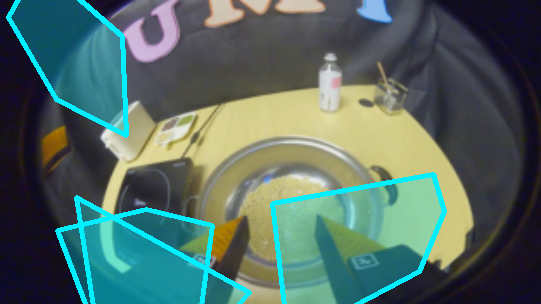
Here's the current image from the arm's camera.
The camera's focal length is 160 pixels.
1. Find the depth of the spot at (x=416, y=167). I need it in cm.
About 26.3 centimetres from the camera.
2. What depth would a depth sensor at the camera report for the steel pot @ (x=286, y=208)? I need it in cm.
Approximately 27.4 centimetres.
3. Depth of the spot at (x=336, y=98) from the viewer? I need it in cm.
That's 39.9 centimetres.
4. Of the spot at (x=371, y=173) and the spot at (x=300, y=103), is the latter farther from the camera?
Yes.
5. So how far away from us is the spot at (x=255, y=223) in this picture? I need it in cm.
26.1 centimetres or so.
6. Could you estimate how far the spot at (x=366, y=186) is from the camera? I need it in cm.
Around 21.1 centimetres.
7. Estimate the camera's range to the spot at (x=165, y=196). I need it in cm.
Approximately 26.2 centimetres.
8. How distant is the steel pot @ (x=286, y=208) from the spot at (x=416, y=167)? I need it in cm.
approx 32.9 centimetres
